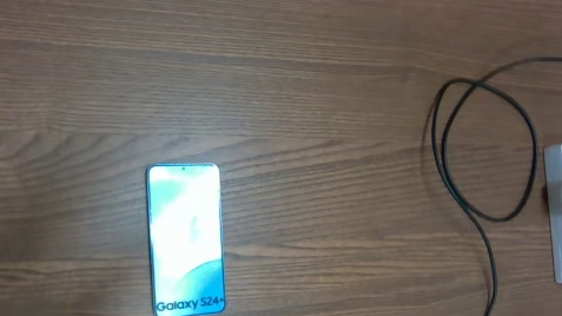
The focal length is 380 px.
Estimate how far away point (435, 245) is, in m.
0.502
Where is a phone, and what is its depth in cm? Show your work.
Pixel: (182, 183)
Endpoints: (182, 164), (189, 315)
Size in the image = sqrt((189 - 182)^2 + (315 - 164)^2) = 151 px
Physical size ≈ 15.6 cm
Depth = focal length * physical size / size in the image = 380 * 15.6 / 151 = 39.3 cm
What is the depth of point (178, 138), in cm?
40.9
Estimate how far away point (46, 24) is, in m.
0.376
